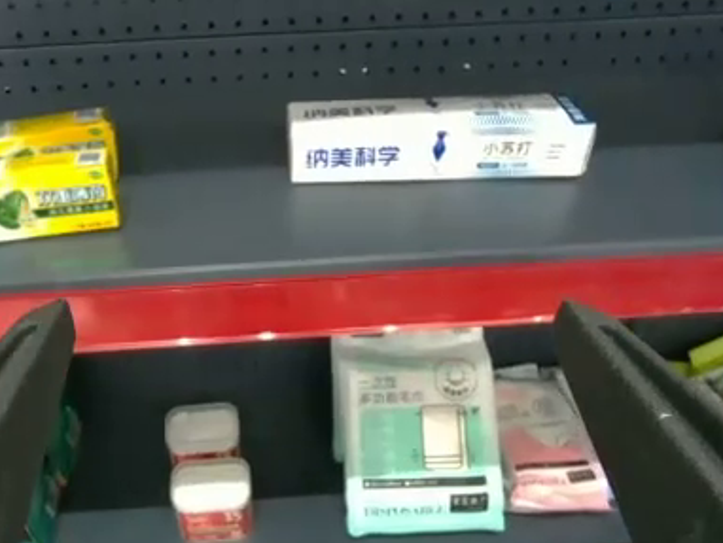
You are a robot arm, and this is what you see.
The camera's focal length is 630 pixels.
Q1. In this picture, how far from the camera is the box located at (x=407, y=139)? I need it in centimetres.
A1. 44.2

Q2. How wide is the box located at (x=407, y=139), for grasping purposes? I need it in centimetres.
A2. 5.7

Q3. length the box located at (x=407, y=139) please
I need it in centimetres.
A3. 21.3

